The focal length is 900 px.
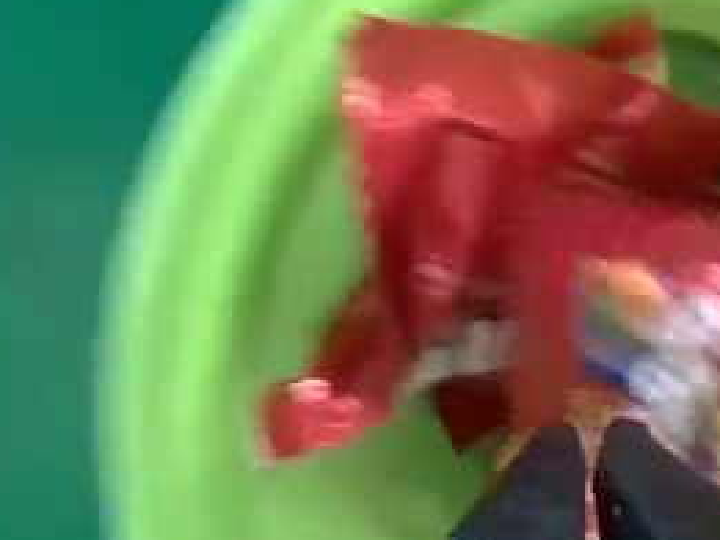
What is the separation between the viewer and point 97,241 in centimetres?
21.6

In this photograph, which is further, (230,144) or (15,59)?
(15,59)

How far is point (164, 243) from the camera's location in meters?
0.108

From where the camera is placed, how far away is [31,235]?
8.54 inches

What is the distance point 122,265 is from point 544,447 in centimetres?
14.6

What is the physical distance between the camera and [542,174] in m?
0.115

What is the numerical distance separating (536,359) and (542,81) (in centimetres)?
3.6

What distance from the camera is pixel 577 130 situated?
11.5 cm

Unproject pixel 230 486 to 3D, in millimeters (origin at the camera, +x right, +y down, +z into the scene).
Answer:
(-16, 28, 117)

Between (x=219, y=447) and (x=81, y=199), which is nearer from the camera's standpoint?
(x=219, y=447)

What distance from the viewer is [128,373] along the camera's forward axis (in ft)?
0.357

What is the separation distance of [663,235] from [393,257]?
0.036 metres

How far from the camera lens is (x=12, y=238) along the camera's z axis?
21.8 centimetres

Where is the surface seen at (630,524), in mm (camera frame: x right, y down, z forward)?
(25, 23, 78)

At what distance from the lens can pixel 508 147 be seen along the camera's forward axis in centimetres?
11.3

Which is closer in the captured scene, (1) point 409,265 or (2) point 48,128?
(1) point 409,265

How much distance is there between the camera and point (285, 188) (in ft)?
0.382

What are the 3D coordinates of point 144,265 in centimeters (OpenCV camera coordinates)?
(-2.4, 0.0, 10.9)

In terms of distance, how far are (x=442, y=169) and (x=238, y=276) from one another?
2.9 cm

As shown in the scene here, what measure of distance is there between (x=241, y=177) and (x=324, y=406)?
2.9cm
